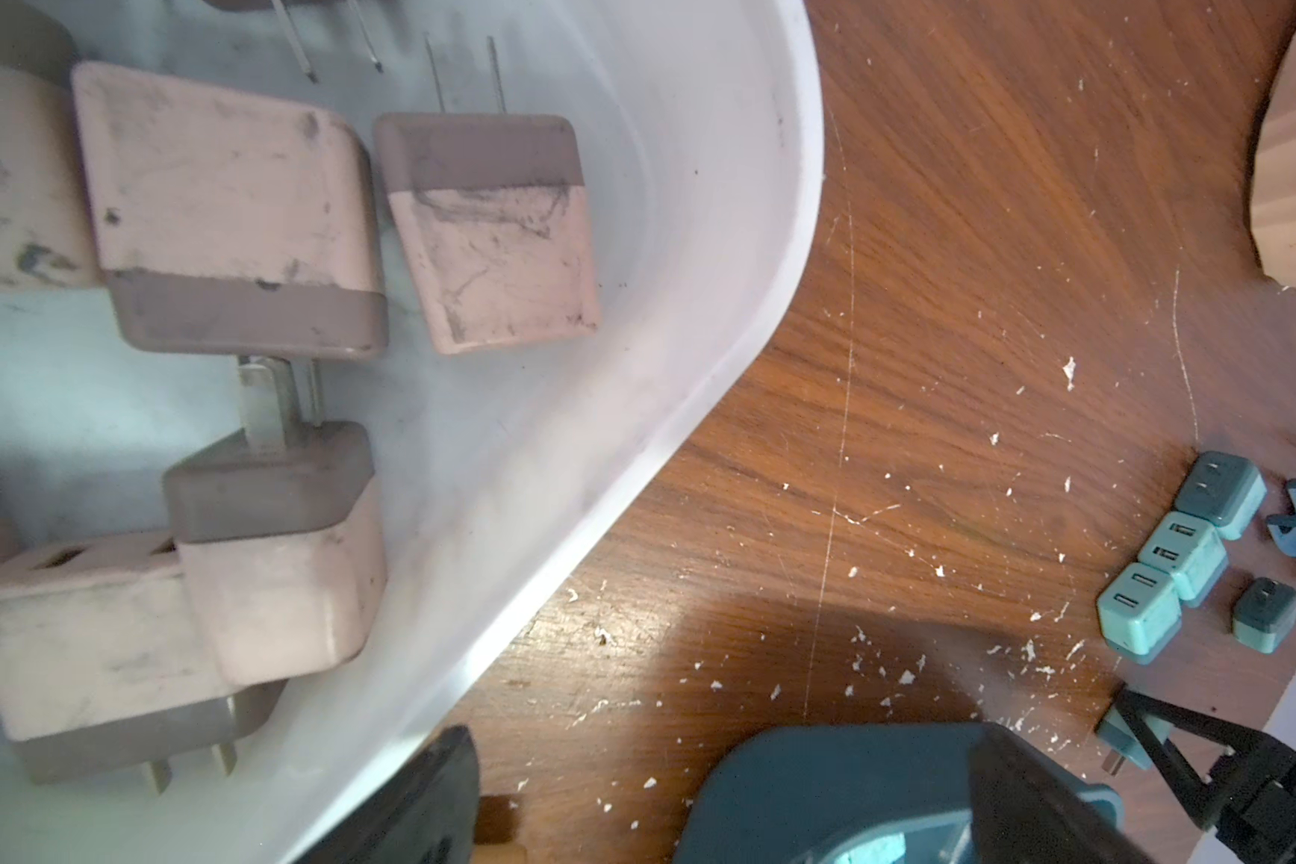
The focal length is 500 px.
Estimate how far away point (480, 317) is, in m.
0.115
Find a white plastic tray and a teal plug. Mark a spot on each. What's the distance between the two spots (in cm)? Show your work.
White plastic tray: pixel (519, 442), depth ≈ 14.5 cm
Teal plug: pixel (1182, 548), depth ≈ 31.0 cm
Offset across the image ≈ 35.0 cm
Depth offset = 31.0 - 14.5 = 16.5 cm
Total distance = sqrt(offset across the image^2 + depth offset^2) = sqrt(35.0^2 + 16.5^2) = 38.7 cm
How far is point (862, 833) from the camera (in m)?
0.170
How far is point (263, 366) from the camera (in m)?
0.101
